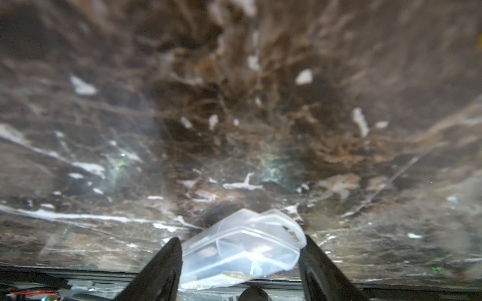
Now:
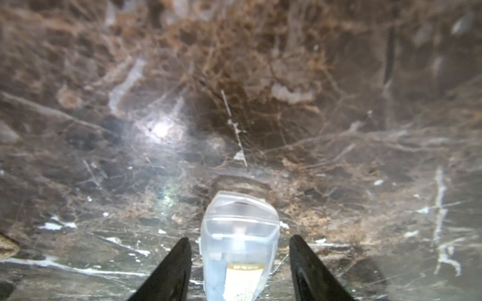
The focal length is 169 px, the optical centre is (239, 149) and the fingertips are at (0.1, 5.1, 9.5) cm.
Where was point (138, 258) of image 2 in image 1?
[94, 185]
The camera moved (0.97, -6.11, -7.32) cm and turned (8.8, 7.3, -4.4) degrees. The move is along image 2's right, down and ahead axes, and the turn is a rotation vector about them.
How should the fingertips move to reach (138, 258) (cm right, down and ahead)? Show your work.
Same point in image 1: (94, 185)
Lens distortion: small
With the camera's turn undone = (94, 185) rotated by (-8.8, -7.3, 4.4) degrees = (40, 206)
Shift in x = 40 − 138 = -98 px
Pixels from centre = 40 − 239 = -199 px
Depth = (focal length × move right − pixels from centre × move ahead) / shift = (169 × 0.97 − (-199) × (-7.32)) / (-98) = (163.93 − 1456.68) / (-98) = -1292.75 / (-98) = 13.2 cm
Right of the camera ≈ -7.9 cm
Down from the camera ≈ 7.9 cm
From the fingertips = (right, down, depth) − fingertips = (-7.9, 7.9, 13.2) − (0.1, 5.1, 9.5) = (-8.0, 2.8, 3.7) cm
Is that point where the fingertips would close? no
